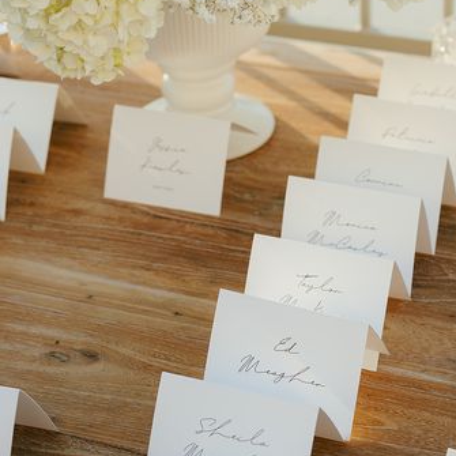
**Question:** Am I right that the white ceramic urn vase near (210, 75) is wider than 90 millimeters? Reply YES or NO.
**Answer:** YES

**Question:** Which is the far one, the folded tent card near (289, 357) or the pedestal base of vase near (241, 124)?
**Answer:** The pedestal base of vase

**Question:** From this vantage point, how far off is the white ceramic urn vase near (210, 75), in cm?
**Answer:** 147.4 centimeters

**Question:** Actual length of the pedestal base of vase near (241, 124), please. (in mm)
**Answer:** 106 millimeters

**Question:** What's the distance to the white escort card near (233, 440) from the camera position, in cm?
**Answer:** 116.7 centimeters

